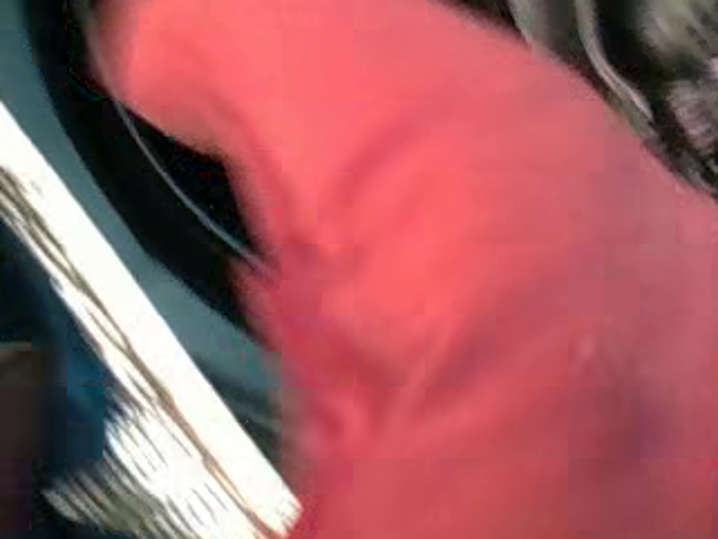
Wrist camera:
Prompt: From where the camera is, is pixel (573, 287) the more distant one compared to pixel (124, 432)?
Response: no

Prompt: Which is at less depth: pixel (19, 202) or pixel (649, 441)? Answer in a sentence.
Response: Of the two, pixel (19, 202) and pixel (649, 441), the one nearest the camera is pixel (649, 441).

Prompt: Check whether the distance from the camera to pixel (555, 405) exceeds 0.04 metres.
Response: yes

Prompt: Less than 0.2 metres from the camera: is that where pixel (3, 334) is?
Response: no

Prompt: Can you tell how far pixel (517, 296) is from the camera? (in m) Tell me briefly.
Response: The photo places pixel (517, 296) at a depth of 0.085 metres.

Prompt: Pixel (649, 441) and pixel (517, 296): distance? (in m) Answer in a sentence.
Response: The segment joining pixel (649, 441) and pixel (517, 296) has a length of 0.018 metres.

